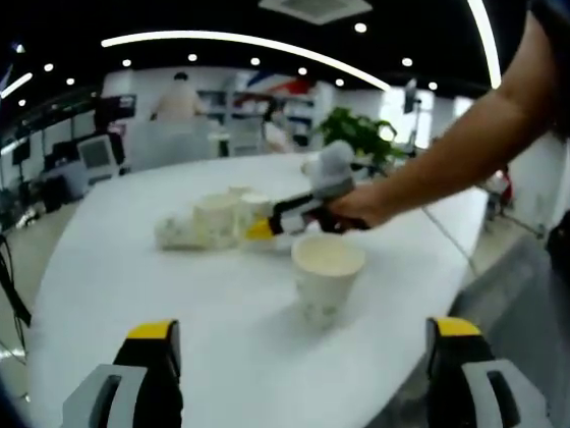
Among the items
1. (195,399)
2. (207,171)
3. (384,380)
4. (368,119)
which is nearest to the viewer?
(195,399)

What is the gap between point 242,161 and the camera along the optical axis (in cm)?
110.9

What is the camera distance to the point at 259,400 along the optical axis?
0.14 metres

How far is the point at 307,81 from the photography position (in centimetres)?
555.4

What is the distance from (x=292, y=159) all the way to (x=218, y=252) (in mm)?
981

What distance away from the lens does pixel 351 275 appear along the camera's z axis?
184 mm

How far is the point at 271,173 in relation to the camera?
87.5 centimetres

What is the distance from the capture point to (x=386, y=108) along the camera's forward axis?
4984 millimetres

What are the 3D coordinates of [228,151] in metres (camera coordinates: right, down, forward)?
(-0.788, -0.875, 2.870)

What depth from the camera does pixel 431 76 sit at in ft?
11.07

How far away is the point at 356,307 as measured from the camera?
25.3 cm

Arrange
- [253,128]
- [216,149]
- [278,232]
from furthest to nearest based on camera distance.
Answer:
1. [253,128]
2. [216,149]
3. [278,232]

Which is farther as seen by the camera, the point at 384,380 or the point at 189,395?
the point at 384,380

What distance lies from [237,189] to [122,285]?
0.27 m

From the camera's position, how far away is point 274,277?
304mm

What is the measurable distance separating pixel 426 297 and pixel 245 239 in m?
0.31

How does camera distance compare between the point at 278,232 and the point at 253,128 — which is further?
the point at 253,128

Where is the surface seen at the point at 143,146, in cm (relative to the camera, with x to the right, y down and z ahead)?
(-76.1, -37.3, 94.0)

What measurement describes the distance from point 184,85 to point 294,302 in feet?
8.43

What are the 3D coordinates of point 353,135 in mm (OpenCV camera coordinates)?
(253, -300, 750)

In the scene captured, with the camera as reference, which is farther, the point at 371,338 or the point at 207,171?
the point at 207,171

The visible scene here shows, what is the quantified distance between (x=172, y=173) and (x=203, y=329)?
0.84 meters

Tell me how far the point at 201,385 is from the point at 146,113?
522.4cm
